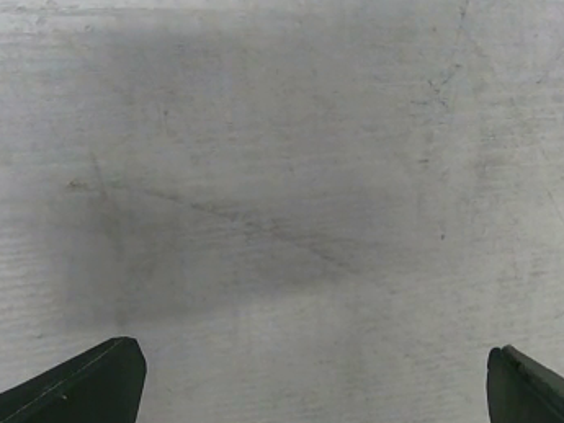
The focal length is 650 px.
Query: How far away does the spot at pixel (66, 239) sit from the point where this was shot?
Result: ~18.7cm
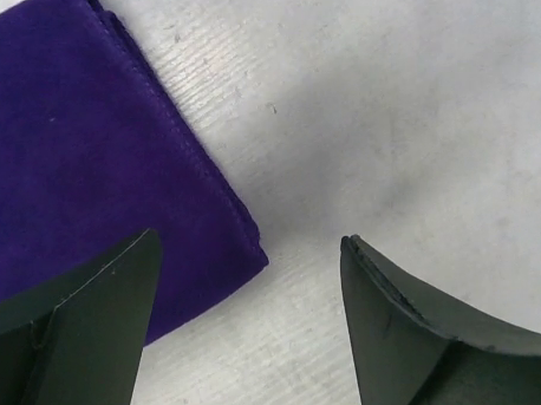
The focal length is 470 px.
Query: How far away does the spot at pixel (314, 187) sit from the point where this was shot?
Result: ~21.6cm
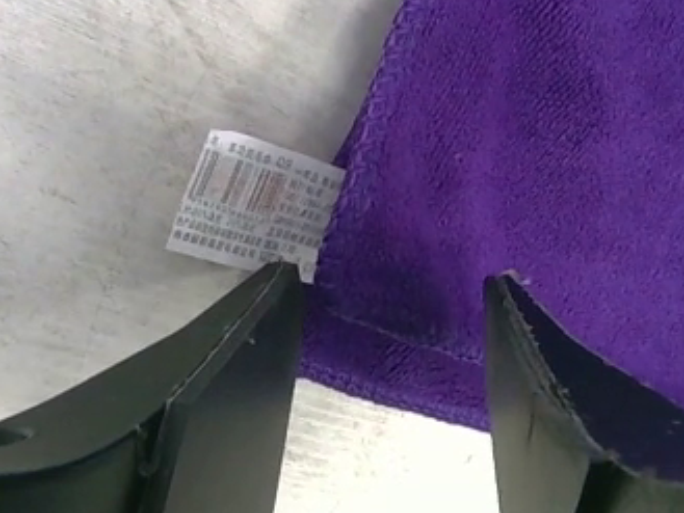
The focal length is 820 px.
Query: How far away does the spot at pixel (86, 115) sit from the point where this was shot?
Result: ~13.4cm
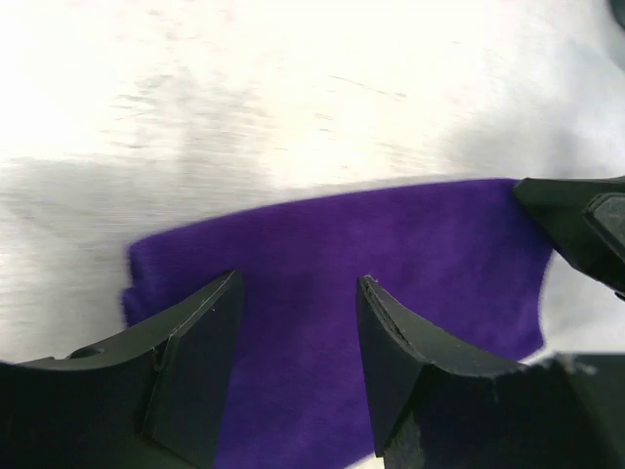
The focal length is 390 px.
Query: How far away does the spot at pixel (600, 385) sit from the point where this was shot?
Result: ~3.1cm
